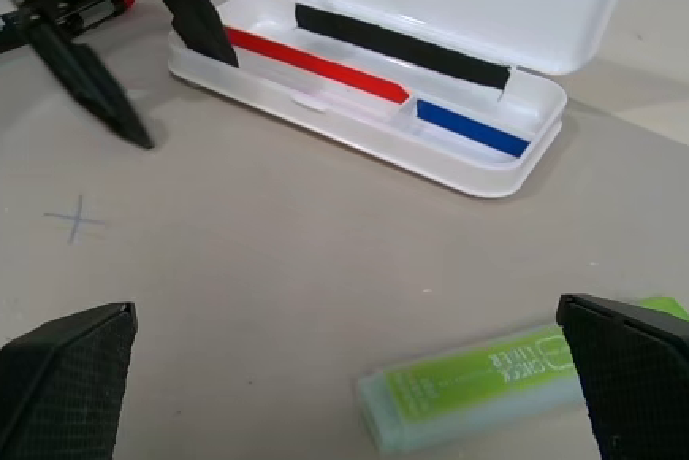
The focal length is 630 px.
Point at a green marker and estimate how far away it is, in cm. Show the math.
Position in the image: (456, 394)
Opposite edges: (458, 351), (479, 430)
Size in the image = √((479 − 458)² + (430 − 351)²) = 82 px
True size ≈ 2.7 cm
Depth = focal length × true size ÷ size in the image = 630 × 2.7 ÷ 82 = 20.7 cm
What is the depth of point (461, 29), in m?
0.332
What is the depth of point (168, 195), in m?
0.278
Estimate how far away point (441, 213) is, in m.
0.280
